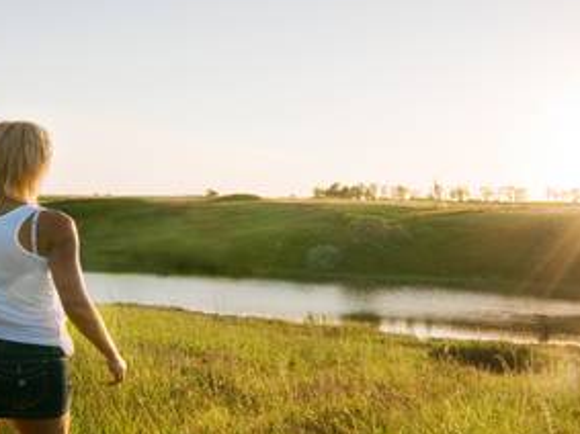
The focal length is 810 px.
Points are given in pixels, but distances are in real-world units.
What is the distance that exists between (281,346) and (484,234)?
191 feet

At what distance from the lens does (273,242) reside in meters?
75.4

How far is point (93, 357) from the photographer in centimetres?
1031

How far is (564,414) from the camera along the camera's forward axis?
7370mm

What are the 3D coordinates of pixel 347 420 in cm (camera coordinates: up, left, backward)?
(-176, -50, -695)

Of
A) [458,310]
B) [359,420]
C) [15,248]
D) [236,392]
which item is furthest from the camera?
[458,310]

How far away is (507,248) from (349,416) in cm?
6207

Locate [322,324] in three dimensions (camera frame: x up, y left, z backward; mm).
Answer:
(-3856, -1204, -28791)

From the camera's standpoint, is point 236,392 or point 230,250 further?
point 230,250

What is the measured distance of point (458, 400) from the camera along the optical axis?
7.98 meters

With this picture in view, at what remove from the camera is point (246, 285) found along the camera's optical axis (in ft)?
185

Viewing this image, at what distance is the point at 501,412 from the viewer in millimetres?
7122

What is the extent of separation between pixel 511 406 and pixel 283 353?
6322mm

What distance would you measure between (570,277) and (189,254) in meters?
33.0

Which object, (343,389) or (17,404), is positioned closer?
(17,404)

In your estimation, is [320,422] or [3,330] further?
[320,422]

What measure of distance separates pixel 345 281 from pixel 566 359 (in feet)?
132

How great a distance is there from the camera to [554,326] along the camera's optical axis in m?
37.6

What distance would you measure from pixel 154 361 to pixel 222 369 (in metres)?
1.01

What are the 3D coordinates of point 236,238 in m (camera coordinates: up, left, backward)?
(-2.12, 5.10, -78.70)

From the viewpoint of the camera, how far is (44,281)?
370cm

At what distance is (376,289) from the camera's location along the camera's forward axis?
54.7 meters

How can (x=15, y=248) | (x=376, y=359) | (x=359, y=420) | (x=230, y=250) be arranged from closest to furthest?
(x=15, y=248)
(x=359, y=420)
(x=376, y=359)
(x=230, y=250)
